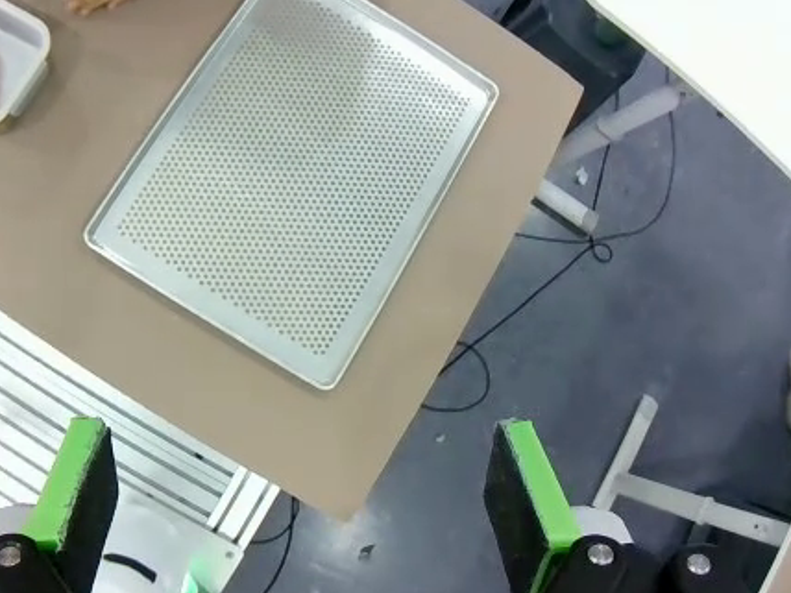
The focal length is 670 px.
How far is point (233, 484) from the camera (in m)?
0.80
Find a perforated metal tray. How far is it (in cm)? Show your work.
Pixel: (302, 167)
Edge pixels: (177, 93), (418, 242)
Size in pixels = sqrt((418 - 177)^2 + (242 - 93)^2) = 283 px
Actual size ≈ 30.9 cm
Depth = focal length * actual size / size in pixels = 670 * 30.9 / 283 = 73.2 cm
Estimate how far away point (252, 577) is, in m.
1.51
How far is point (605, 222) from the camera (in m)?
1.74
